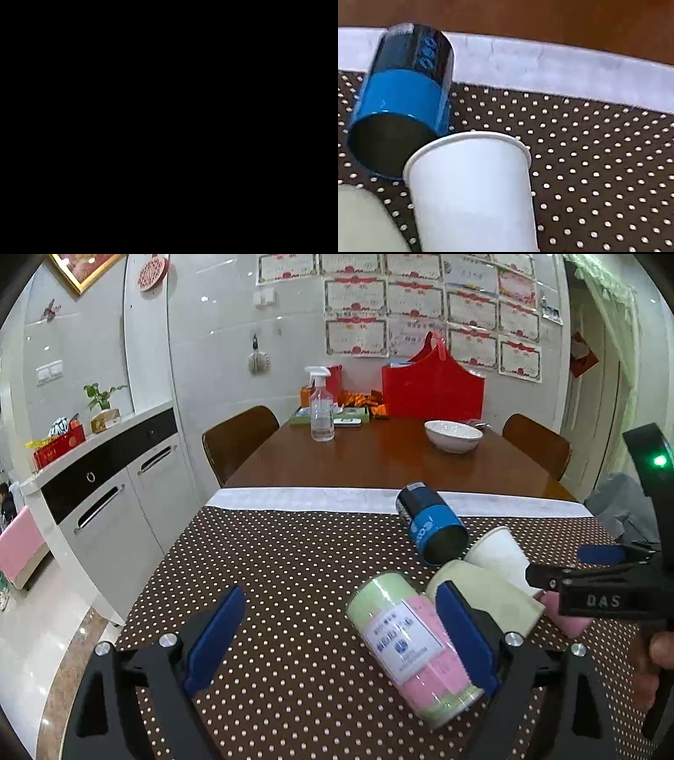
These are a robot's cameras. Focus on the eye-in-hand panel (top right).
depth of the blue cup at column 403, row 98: 23.1cm.
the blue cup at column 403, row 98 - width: 6.5cm.
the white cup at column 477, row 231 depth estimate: 17.7cm.
